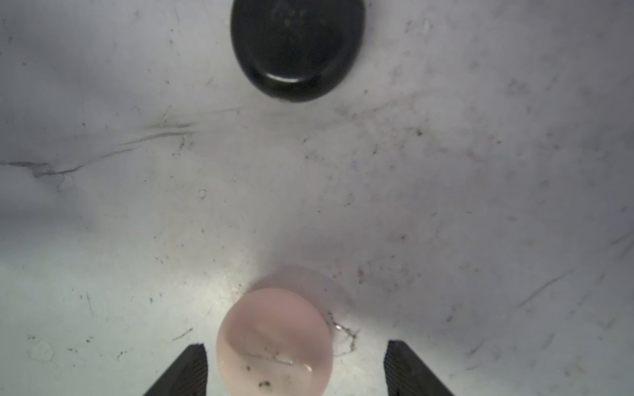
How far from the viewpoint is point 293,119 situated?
4.57 inches

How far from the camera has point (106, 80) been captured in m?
0.122

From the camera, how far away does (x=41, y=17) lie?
123mm

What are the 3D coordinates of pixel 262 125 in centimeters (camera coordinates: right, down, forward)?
(-2.4, -3.0, 11.7)

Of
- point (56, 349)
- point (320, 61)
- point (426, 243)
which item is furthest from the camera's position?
point (56, 349)

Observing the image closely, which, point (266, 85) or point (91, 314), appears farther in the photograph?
point (91, 314)

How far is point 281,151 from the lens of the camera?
118 mm

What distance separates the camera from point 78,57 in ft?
0.403

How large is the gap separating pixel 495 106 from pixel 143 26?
0.152 metres

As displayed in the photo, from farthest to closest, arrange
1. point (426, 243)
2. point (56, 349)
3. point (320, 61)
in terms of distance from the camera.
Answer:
point (56, 349) → point (426, 243) → point (320, 61)

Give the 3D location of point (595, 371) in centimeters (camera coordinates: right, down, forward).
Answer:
(10.7, 6.3, 11.4)

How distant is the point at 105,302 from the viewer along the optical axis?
0.434 feet

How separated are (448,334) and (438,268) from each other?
2.7 cm

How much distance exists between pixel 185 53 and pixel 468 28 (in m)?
0.115

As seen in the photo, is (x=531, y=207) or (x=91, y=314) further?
(x=91, y=314)

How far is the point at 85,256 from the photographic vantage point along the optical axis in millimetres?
131

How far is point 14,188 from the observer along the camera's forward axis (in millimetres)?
132

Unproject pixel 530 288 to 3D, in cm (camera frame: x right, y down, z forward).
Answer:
(8.2, 3.3, 11.3)

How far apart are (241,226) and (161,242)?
0.139ft

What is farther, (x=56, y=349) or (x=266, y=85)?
(x=56, y=349)

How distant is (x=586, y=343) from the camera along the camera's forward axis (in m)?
0.113

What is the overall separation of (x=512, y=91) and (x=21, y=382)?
0.934 ft

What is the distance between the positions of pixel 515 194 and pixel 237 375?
4.99 inches
